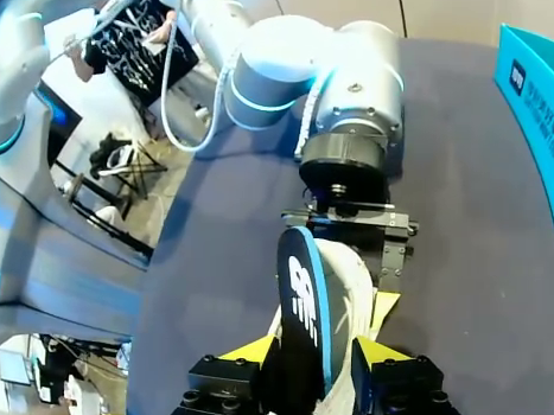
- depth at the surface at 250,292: 30 centimeters
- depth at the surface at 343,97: 23 centimeters
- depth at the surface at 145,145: 275 centimeters
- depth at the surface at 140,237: 184 centimeters
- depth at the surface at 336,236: 25 centimeters
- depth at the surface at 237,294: 31 centimeters
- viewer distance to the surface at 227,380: 7 centimeters
